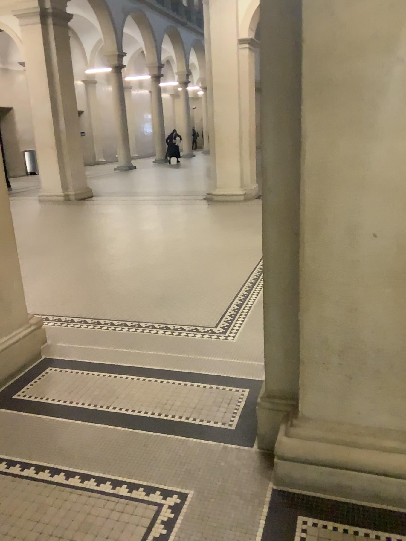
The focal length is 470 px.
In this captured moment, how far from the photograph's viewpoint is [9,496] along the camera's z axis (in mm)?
2062

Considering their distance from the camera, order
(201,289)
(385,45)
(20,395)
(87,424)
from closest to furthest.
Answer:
(385,45), (87,424), (20,395), (201,289)

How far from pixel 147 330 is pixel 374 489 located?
2.14 metres

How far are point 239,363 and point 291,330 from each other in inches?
41.8

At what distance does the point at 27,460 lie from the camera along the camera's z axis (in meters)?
2.29

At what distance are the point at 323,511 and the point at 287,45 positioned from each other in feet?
6.09

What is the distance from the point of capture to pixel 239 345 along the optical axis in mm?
3403

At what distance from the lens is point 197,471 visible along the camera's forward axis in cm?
216

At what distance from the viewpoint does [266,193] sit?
204 cm

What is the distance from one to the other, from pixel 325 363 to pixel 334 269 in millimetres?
404

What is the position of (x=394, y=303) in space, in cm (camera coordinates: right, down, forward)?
(72, 12, 179)

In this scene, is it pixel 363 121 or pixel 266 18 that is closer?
pixel 363 121

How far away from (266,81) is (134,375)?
1.96 metres

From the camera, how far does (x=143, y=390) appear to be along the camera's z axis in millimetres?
2873

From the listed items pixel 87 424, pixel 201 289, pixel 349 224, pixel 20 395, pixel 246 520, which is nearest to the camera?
pixel 349 224

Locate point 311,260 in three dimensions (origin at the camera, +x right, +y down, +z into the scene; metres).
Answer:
(0.42, -0.04, 1.84)

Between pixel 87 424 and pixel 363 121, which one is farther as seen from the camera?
pixel 87 424

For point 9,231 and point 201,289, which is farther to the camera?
point 201,289

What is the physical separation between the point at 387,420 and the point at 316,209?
0.91 metres

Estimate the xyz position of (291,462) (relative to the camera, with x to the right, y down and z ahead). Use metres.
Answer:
(0.38, 0.82, 2.04)

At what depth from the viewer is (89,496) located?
205 centimetres

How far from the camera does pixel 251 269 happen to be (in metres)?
4.94

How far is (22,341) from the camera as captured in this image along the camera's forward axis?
318 cm
